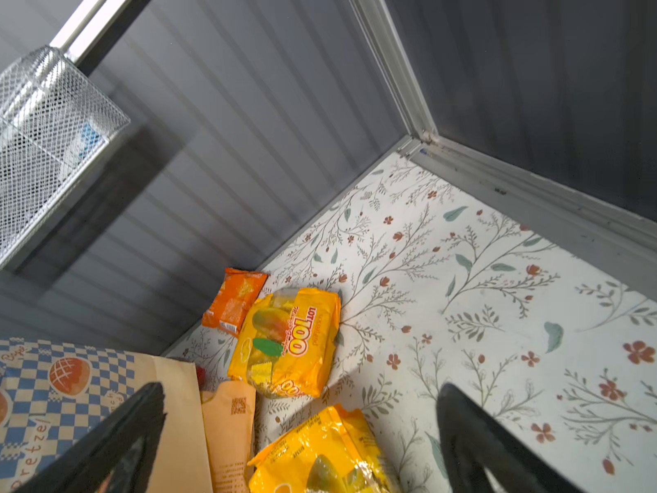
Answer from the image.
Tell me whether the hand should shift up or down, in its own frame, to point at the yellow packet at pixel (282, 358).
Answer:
It's down in the gripper's frame.
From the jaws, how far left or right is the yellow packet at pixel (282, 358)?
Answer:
1.9 cm to the left or so.
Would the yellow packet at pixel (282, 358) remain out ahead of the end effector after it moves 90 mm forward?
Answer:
Yes
